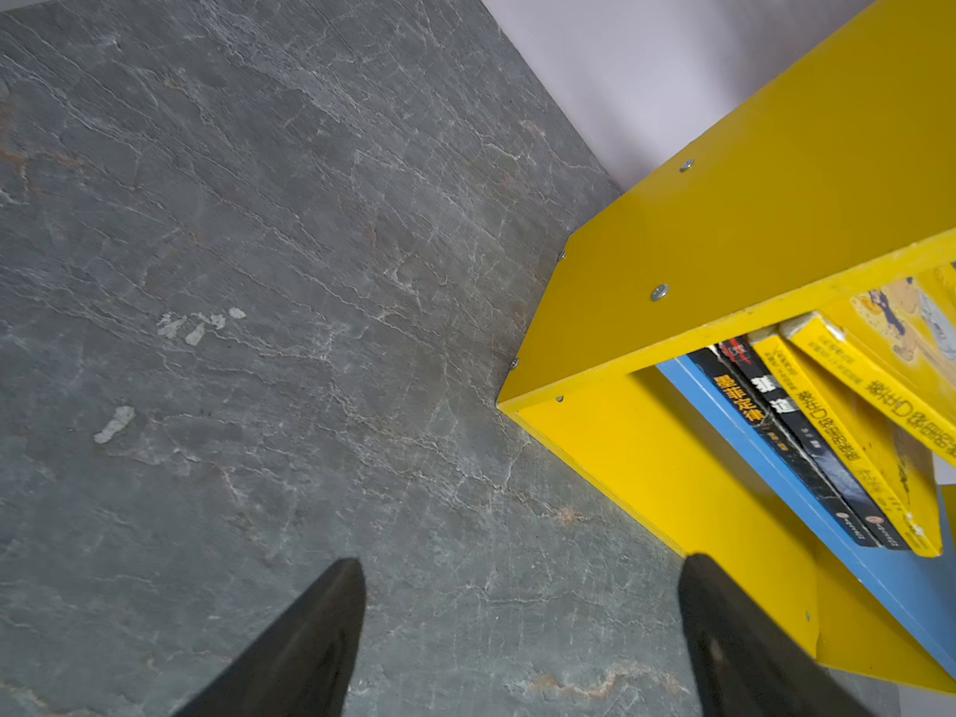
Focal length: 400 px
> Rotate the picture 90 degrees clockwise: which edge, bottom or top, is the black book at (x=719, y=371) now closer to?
Bottom.
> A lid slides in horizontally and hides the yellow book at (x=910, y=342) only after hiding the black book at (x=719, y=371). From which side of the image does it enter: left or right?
Left.
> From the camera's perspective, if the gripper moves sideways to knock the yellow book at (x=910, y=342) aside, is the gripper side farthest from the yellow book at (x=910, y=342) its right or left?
Left.
